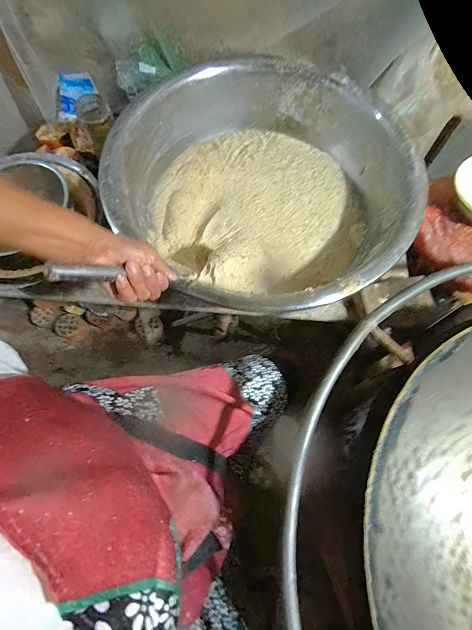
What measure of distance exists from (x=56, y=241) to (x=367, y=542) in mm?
476

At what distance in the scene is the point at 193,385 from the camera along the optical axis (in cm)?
52.2

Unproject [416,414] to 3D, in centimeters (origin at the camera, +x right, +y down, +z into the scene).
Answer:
(23.1, 12.7, 39.3)

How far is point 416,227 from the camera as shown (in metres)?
0.532

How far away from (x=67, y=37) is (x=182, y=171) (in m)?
0.485

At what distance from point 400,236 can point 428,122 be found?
497 millimetres

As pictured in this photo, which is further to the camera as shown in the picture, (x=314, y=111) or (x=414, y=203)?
(x=314, y=111)

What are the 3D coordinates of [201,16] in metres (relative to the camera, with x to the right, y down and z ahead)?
(-0.078, -0.671, 0.693)

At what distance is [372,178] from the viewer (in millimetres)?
691

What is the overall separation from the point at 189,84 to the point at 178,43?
0.097 metres

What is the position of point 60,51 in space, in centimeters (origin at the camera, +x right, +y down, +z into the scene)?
(-47.1, -70.3, 82.3)

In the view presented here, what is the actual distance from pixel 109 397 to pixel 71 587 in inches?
12.82

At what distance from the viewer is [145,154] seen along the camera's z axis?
67.6cm

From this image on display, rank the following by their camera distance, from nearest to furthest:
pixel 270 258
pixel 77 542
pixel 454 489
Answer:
pixel 77 542, pixel 454 489, pixel 270 258

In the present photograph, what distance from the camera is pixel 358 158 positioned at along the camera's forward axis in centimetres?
71.1

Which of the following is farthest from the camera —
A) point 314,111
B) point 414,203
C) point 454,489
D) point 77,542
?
point 314,111

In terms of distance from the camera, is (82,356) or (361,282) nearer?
(361,282)

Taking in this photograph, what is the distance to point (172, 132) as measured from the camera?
0.712m

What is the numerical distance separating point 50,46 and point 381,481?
1.203 metres

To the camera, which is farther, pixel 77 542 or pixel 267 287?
pixel 267 287

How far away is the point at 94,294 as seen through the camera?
669 mm

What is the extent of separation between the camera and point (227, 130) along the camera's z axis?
2.546 feet

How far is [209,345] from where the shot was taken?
1.351 metres
